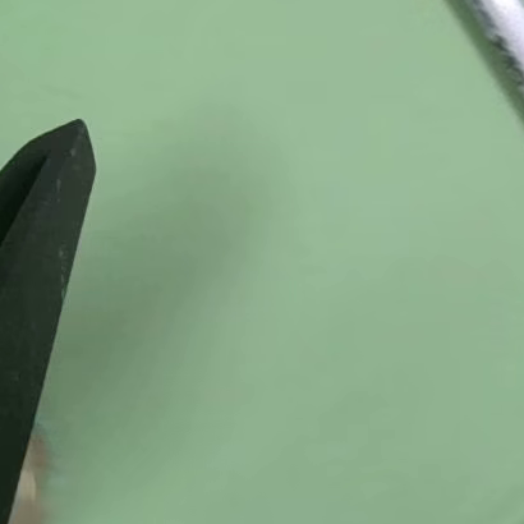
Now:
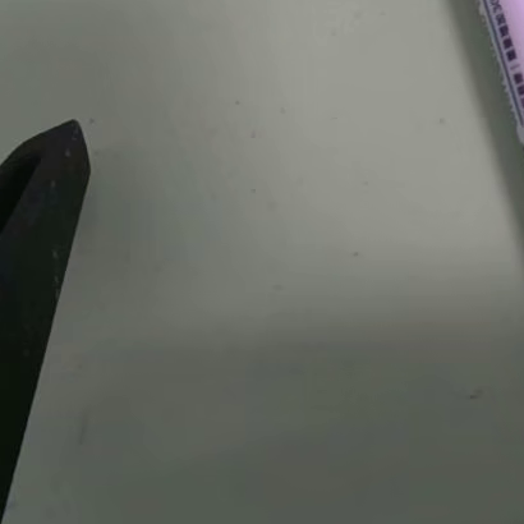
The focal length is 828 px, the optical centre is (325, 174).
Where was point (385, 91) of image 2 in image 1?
[420, 34]
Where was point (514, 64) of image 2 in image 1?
[479, 7]
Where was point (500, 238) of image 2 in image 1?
[490, 86]
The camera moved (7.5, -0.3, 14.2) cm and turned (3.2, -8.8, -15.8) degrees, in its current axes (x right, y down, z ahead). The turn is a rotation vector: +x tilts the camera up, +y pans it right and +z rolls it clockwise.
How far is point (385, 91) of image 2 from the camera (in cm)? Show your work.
Same point in image 1: (420, 34)
Lens distortion: small
Corrected for the turn = (420, 34) rotated by (-3.2, 8.8, 15.8) degrees = (579, 126)
Shift in x = 579 - 385 = 194 px
Pixels from centre = 579 - 325 = 254 px
Depth = (focal length × move right - pixels from centre × move ahead) / shift = (828 × 7.5 - 254 × 14.2) / 194 = (6210 - 3606.8) / 194 = 2603.2 / 194 = 13.4 cm
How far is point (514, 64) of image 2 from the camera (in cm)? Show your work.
Same point in image 1: (479, 7)
Lens distortion: small
Corrected for the turn = (479, 7) rotated by (-3.2, 8.8, 15.8) degrees = (648, 115)
Shift in x = 648 - 514 = 134 px
Pixels from centre = 648 - 325 = 323 px
Depth = (focal length × move right - pixels from centre × move ahead) / shift = (828 × 7.5 - 323 × 14.2) / 134 = (6210 - 4586.6) / 134 = 1623.4 / 134 = 12.1 cm
